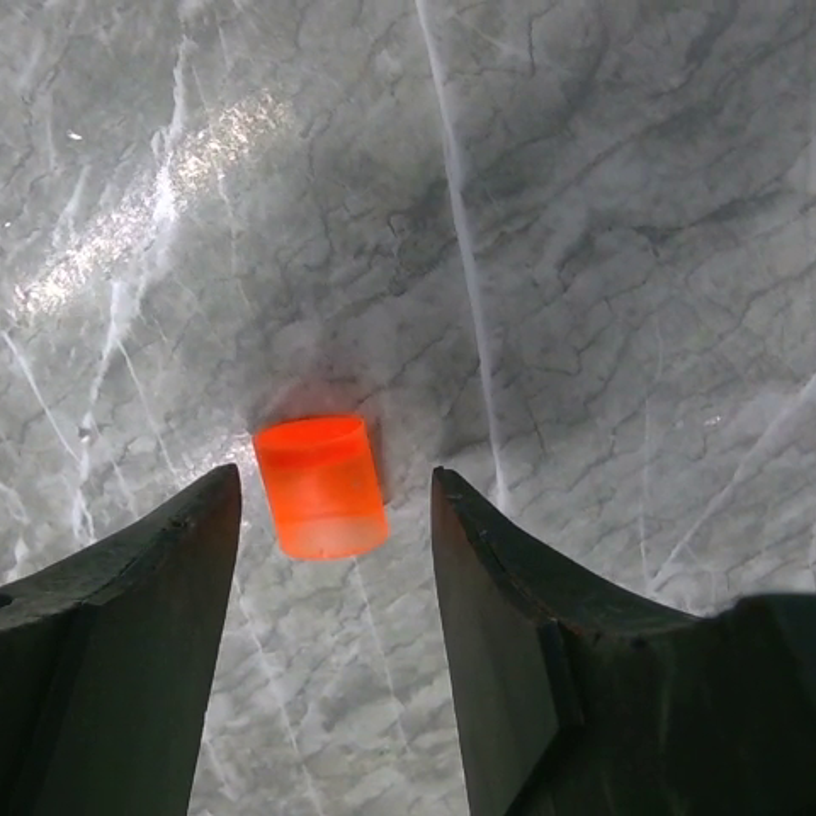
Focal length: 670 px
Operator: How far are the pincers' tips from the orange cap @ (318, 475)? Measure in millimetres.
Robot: 5
